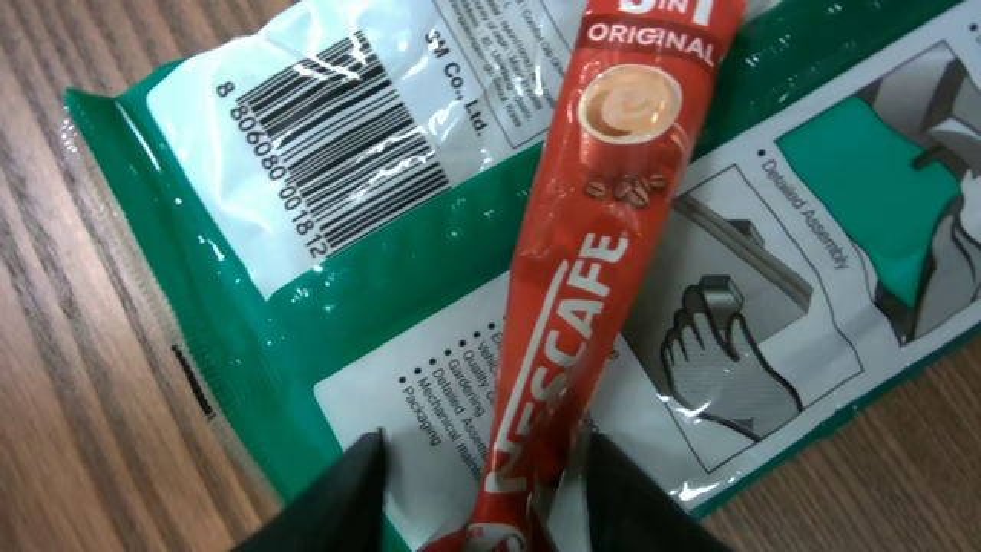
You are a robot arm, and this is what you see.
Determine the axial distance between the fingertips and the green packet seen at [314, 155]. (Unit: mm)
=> 27 mm.
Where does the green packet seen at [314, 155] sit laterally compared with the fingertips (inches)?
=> 1.3 in to the left.
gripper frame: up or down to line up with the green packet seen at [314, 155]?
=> Up.
